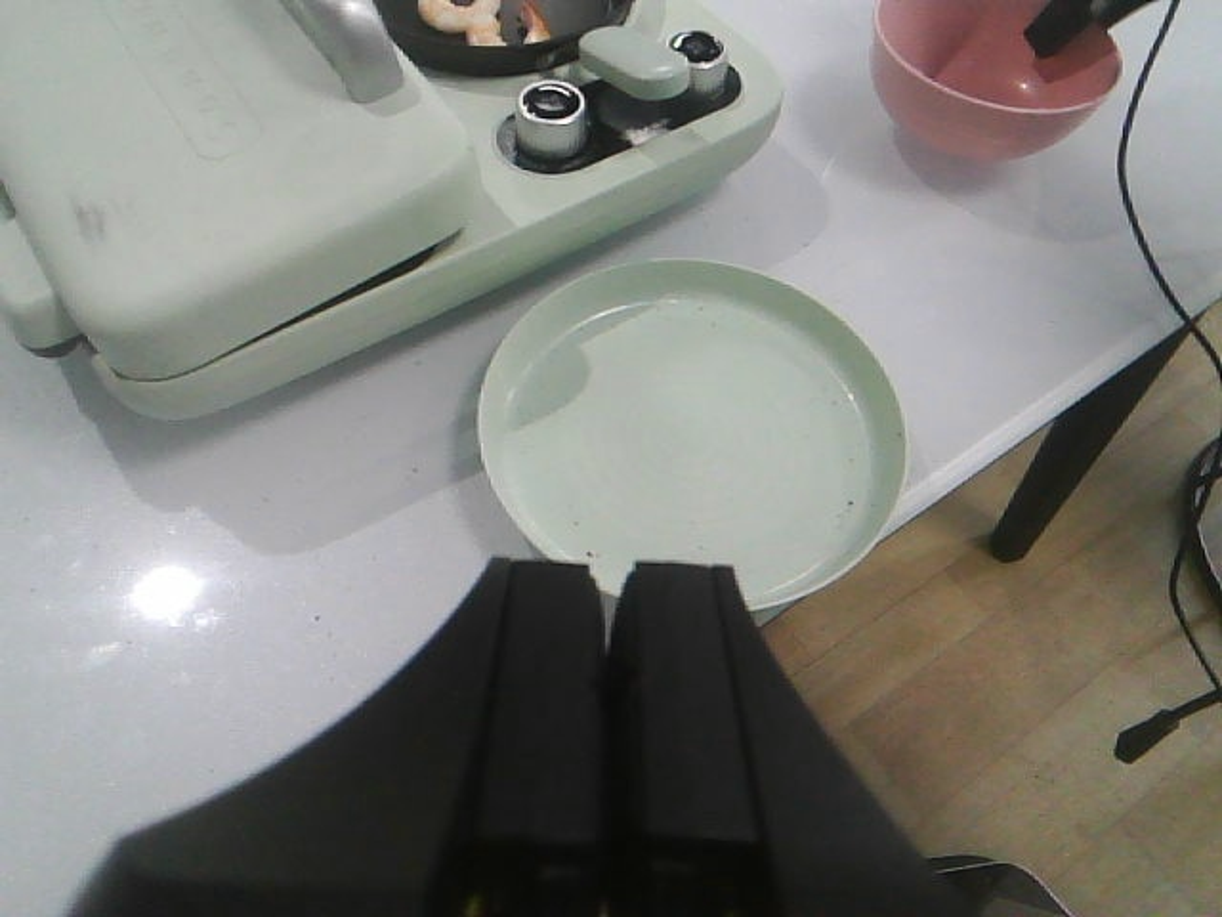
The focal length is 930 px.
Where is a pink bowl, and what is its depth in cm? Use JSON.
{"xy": [978, 81], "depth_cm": 55.8}
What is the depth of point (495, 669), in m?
0.09
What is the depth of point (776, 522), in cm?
39.4
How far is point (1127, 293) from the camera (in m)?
0.49
